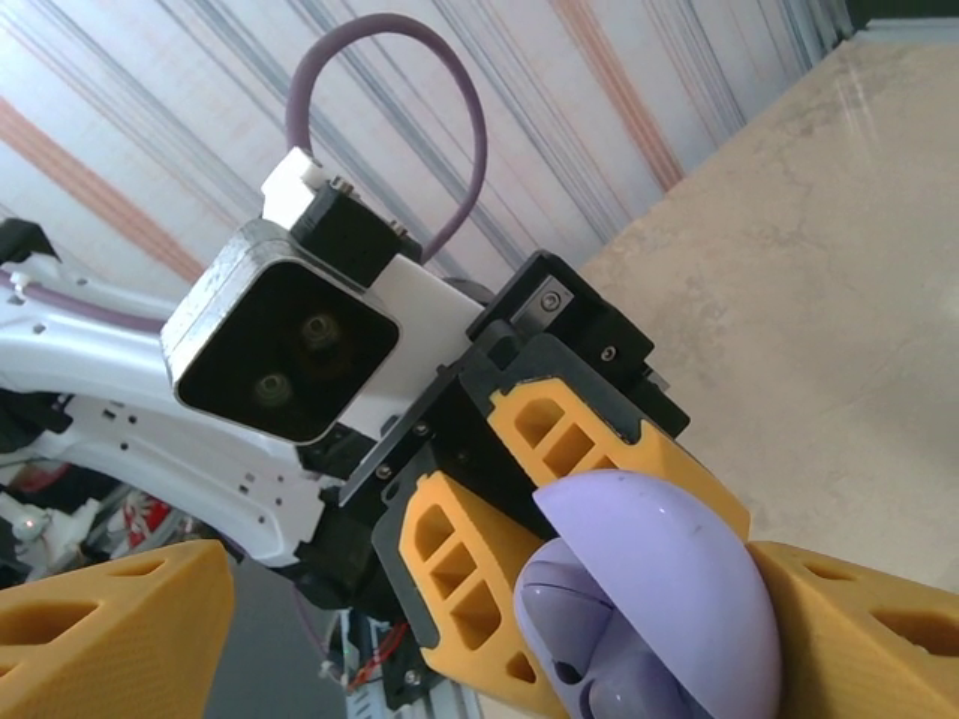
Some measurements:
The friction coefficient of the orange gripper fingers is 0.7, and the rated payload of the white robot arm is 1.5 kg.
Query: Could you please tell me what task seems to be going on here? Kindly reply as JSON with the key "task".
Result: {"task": "handing a small purple object from one robot gripper to another"}
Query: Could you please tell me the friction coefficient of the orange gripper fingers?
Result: The friction coefficient of the orange gripper fingers is 0.7.
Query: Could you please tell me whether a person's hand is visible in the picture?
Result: No, none is visible.
Query: Before grasping the spot at <669, 577>, does the gripper need to go left?
Result: no
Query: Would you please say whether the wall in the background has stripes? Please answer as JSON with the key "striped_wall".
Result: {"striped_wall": true}
